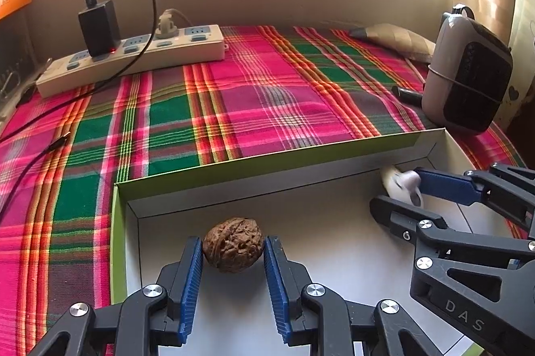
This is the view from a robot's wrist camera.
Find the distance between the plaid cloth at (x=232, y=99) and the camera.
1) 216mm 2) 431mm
1

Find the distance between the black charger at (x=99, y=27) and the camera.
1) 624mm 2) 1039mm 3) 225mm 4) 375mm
3

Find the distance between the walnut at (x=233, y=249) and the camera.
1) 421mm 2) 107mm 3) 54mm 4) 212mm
2

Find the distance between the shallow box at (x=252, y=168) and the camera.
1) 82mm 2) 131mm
2

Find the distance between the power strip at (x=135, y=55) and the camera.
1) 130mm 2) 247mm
2

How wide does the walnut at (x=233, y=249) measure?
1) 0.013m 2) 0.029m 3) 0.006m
2

